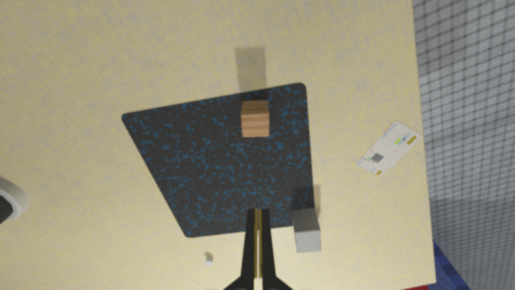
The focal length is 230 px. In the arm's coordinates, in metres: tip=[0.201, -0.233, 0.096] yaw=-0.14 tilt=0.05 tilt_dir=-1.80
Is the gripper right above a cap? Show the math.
Cap: pixel (209, 260)
Where the gripper would land: (258, 126)
Gap right in the image ≈ -0.102 m
Gap up in the image ≈ -0.331 m
Image right, in the arm's axes = (cos(yaw), sin(yaw)) = (cos(-0.14), sin(-0.14)) = (0.990, -0.140)
Image up, in the arm's axes = (-sin(yaw), cos(yaw)) = (0.140, 0.990)
Move = gap right × image right + gap up × image up = -0.102 × (0.990, -0.140) + (-0.331) × (0.140, 0.990) = (-0.147, -0.313) m
Target = tip + move = (0.201, -0.233) + (-0.147, -0.313) = (0.054, -0.546) m
Distance to move = √((-0.147)² + (-0.313)²) = 0.346 m
Lined up (within 0.02 m)? 0.346 ≥ 0.02, so no
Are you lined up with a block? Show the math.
Block: pixel (255, 118)
Where the gripper would land: (258, 126)
Gap right in the image ≈ -0.003 m
Gap up in the image ≈ 0.010 m
Image right, in the arm's axes = (cos(yaw), sin(yaw)) = (cos(-0.14), sin(-0.14)) = (0.990, -0.140)
Image up, in the arm's axes = (-sin(yaw), cos(yaw)) = (0.140, 0.990)
Move = gap right × image right + gap up × image up = -0.003 × (0.990, -0.140) + 0.010 × (0.140, 0.990) = (-0.002, 0.010) m
Target = tip + move = (0.201, -0.233) + (-0.002, 0.010) = (0.199, -0.223) m
Distance to move = √((-0.002)² + 0.010²) = 0.010 m
Lined up (within 0.02 m)? 0.010 < 0.02, so yes
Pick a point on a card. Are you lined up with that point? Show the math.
Card: pixel (389, 148)
Where the gripper would land: (258, 126)
Gap right in the image ≈ 0.197 m
Gap up in the image ≈ -0.059 m
Image right, in the arm's axes = (cos(yaw), sin(yaw)) = (cos(-0.14), sin(-0.14)) = (0.990, -0.140)
Image up, in the arm's axes = (-sin(yaw), cos(yaw)) = (0.140, 0.990)
Move = gap right × image right + gap up × image up = 0.197 × (0.990, -0.140) + (-0.059) × (0.140, 0.990) = (0.187, -0.086) m
Target = tip + move = (0.201, -0.233) + (0.187, -0.086) = (0.388, -0.319) m
Distance to move = √(0.187² + (-0.086)²) = 0.206 m
Lined up (within 0.02 m)? 0.206 ≥ 0.02, so no
